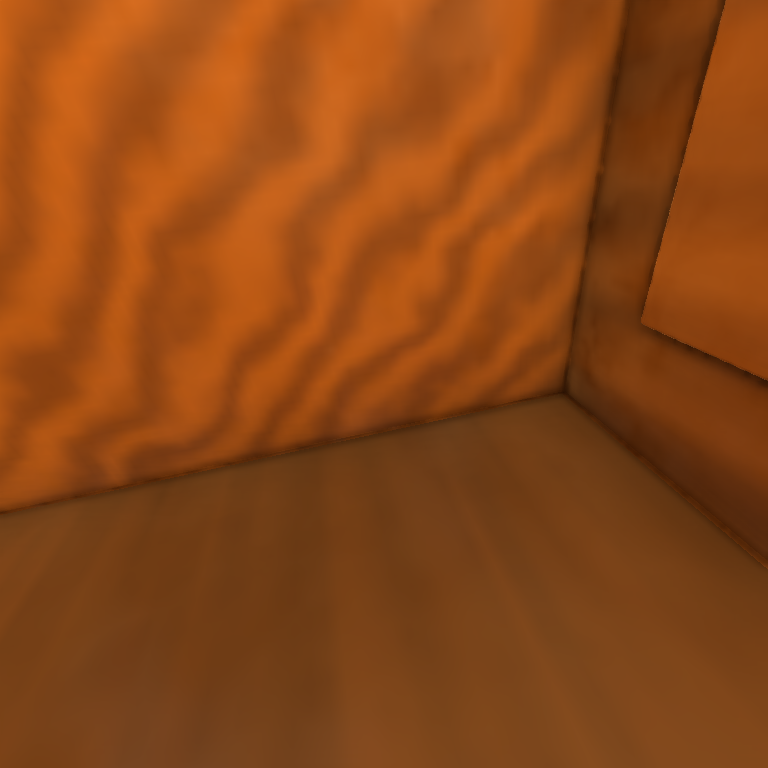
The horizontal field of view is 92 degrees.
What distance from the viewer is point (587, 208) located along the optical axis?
0.19m

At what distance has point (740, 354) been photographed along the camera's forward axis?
132 millimetres

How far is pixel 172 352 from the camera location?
188mm

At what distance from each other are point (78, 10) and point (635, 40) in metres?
0.21

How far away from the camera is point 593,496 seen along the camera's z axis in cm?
17.8

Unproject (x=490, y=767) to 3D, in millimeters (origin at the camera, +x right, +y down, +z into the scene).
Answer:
(30, 109, 104)

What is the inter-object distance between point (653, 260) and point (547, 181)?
0.06 metres

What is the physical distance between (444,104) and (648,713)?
23.1 centimetres

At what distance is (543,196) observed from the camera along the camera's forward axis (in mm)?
185

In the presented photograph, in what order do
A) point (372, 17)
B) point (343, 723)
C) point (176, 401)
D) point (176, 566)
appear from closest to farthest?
point (343, 723), point (372, 17), point (176, 566), point (176, 401)

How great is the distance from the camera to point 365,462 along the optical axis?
216 mm

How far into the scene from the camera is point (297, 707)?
4.76 inches

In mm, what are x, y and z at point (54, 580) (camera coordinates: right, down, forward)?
(-155, 92, 172)

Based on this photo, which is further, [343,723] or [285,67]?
[285,67]

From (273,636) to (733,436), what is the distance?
196mm

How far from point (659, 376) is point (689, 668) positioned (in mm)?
115

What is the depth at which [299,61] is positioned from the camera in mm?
142

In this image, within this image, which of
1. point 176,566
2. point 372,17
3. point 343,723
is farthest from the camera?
point 176,566

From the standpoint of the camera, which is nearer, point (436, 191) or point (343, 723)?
point (343, 723)

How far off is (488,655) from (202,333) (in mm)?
185

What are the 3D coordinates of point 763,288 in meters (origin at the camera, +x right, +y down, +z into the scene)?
(0.125, -0.032, 0.121)

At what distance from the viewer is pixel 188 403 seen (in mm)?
204

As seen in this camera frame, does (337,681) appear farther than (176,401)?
No
